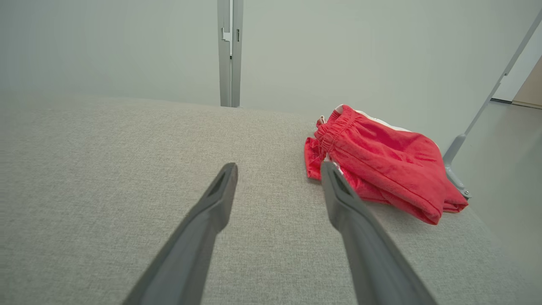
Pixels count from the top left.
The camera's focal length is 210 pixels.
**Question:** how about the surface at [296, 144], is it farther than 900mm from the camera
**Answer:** nope

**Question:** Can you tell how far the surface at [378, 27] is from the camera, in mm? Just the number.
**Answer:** 663

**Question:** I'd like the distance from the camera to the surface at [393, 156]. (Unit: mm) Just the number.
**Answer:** 270

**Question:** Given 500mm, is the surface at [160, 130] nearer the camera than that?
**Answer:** yep

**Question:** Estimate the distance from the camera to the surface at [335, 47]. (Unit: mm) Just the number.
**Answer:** 693

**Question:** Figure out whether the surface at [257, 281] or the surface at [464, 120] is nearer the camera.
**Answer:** surface at [257, 281]

